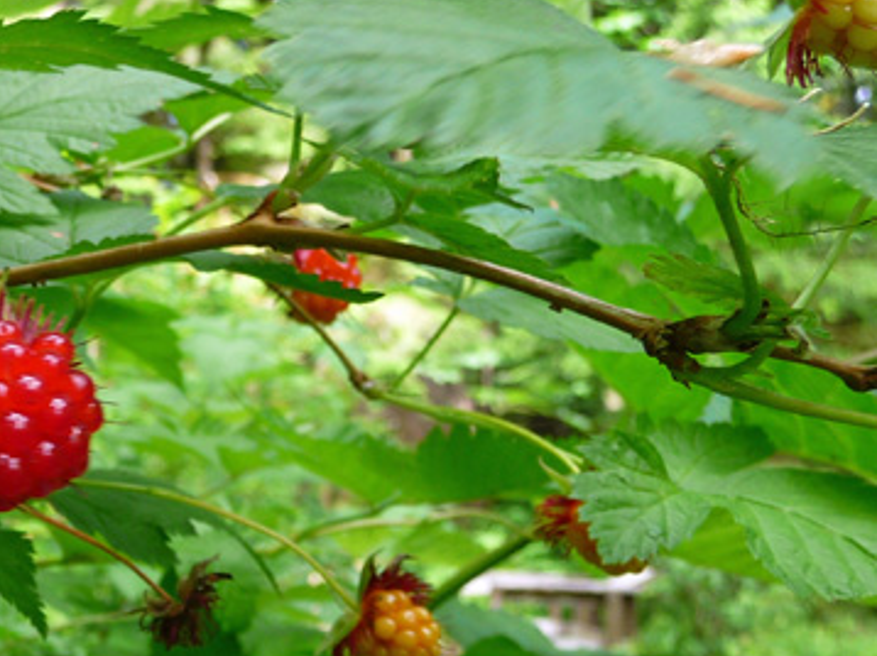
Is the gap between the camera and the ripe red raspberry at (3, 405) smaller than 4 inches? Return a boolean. False
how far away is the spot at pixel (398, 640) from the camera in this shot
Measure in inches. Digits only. 10.4
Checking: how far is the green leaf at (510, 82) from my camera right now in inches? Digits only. 6.7
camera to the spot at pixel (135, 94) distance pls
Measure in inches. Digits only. 11.2
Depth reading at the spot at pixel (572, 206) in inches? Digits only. 11.5
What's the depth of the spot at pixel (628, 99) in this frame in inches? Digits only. 6.5
